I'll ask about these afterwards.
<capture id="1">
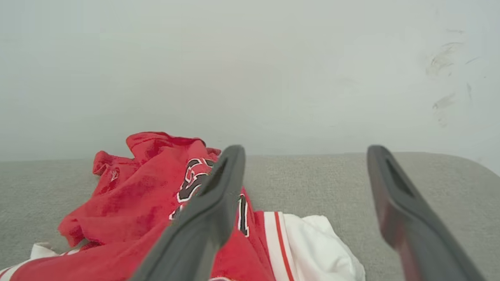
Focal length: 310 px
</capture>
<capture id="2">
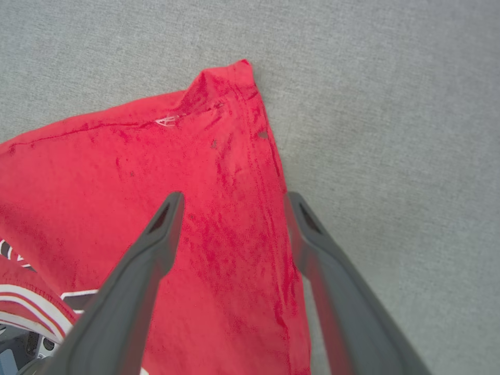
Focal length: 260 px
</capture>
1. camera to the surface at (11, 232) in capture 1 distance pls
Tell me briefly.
I'd estimate 0.352 m.
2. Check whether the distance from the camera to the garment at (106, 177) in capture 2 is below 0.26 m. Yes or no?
yes
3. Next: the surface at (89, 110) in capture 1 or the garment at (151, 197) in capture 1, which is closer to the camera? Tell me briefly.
It looks like the garment at (151, 197) in capture 1 is nearer.
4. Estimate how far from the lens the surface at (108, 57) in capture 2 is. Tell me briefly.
That's 0.201 m.
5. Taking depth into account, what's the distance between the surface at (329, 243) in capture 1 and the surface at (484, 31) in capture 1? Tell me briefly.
Close to 0.558 m.
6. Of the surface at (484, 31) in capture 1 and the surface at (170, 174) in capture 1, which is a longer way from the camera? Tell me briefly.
The surface at (484, 31) in capture 1 is further.
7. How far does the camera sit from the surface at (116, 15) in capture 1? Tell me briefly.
That's 0.602 m.
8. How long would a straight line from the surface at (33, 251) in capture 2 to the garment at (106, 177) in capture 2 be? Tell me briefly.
~0.089 m
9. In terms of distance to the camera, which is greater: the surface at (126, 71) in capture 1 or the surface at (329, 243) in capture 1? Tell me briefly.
The more distant is the surface at (126, 71) in capture 1.
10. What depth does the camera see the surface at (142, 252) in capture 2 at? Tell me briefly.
The depth is 0.075 m.
